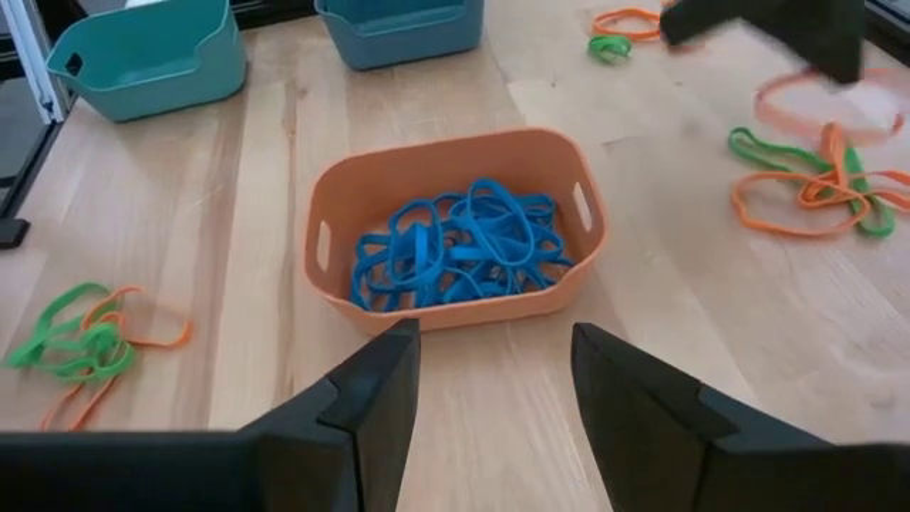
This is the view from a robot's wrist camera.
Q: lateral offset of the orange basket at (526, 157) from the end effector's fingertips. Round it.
Right: 3 centimeters.

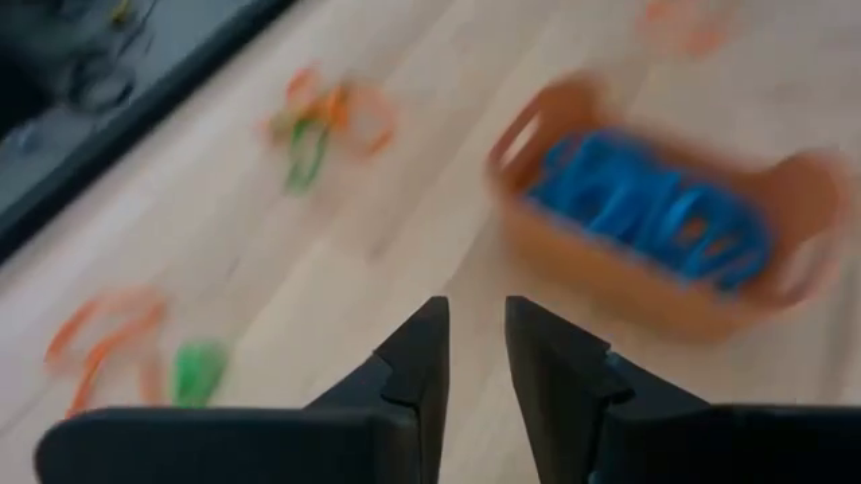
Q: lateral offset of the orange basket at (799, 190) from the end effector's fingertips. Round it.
Right: 17 centimeters.

